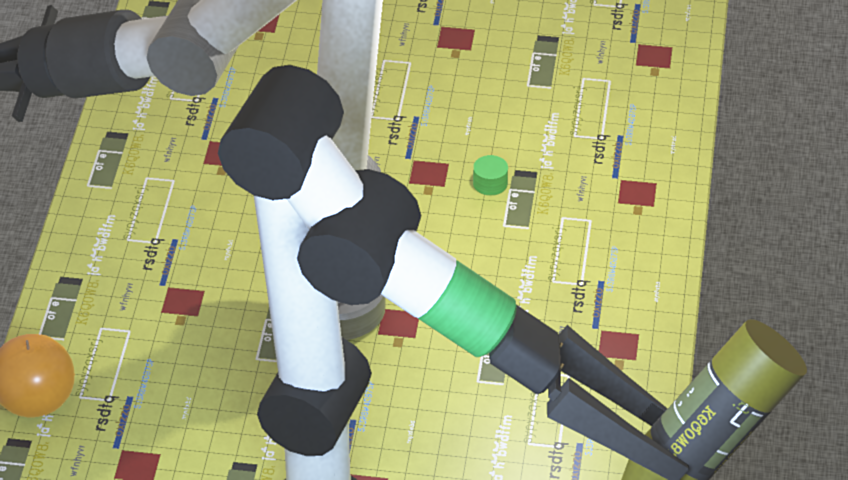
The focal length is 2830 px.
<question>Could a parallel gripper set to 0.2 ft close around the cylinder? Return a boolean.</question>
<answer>True</answer>
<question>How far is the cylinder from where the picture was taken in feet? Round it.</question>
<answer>I'd say 9 ft.</answer>
